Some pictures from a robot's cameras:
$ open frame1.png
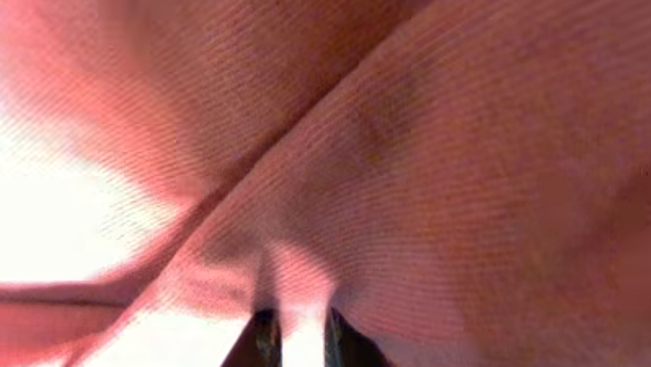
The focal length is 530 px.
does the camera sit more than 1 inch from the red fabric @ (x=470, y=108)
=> Yes.
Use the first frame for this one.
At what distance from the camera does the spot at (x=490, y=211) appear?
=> 2.9 inches.
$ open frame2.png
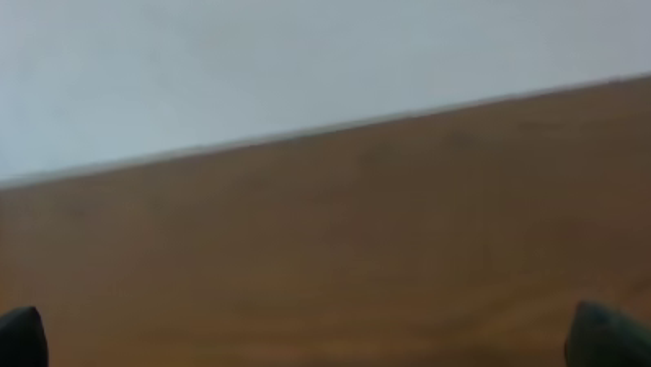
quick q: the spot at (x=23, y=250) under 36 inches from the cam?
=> Yes.
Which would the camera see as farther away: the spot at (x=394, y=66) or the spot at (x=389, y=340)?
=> The spot at (x=394, y=66).
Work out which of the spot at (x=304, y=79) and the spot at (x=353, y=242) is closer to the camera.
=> The spot at (x=353, y=242).
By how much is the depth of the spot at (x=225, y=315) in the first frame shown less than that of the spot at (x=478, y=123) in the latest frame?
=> 18.4 inches.
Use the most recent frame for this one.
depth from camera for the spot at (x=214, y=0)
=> 21.6 inches.
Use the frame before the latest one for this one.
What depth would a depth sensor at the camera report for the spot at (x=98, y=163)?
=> 3.3 inches.
